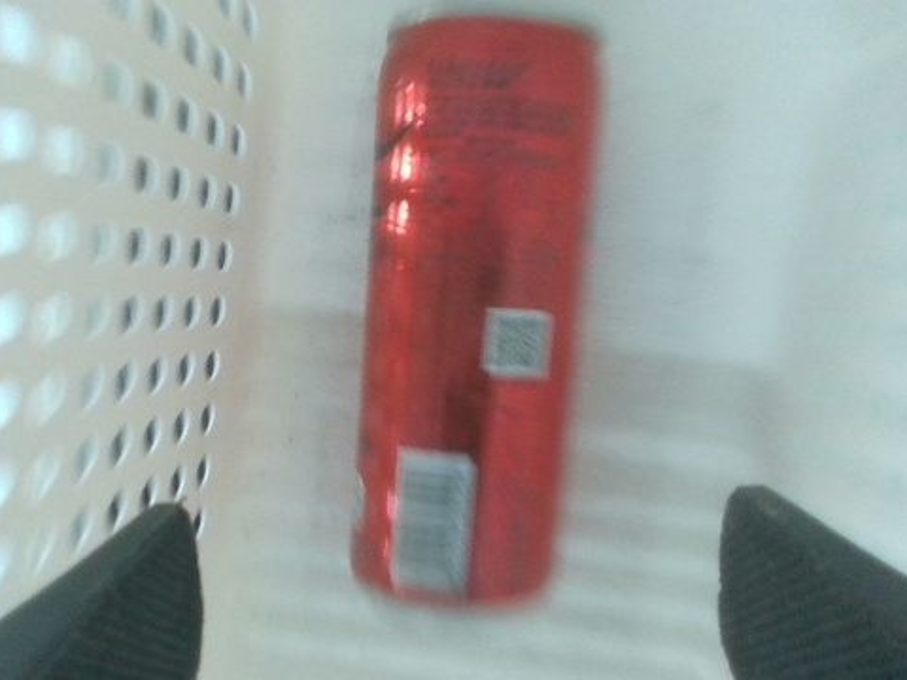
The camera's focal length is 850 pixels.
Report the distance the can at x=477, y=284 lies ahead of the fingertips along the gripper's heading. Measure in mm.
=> Roughly 89 millimeters.
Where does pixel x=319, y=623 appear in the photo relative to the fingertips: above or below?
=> Below.
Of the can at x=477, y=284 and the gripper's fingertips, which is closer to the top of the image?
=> The can at x=477, y=284.
